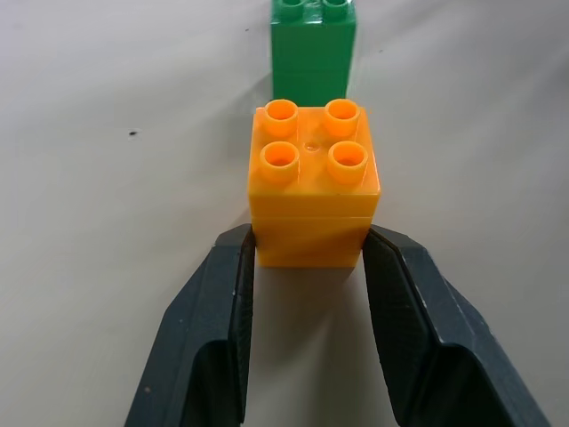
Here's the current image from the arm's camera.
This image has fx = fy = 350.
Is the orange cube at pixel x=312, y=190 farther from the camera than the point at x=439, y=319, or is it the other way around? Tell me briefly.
The orange cube at pixel x=312, y=190 is farther.
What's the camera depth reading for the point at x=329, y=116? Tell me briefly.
Close to 9.3 centimeters.
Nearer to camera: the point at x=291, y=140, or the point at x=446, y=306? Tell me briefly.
The point at x=446, y=306, it seems.
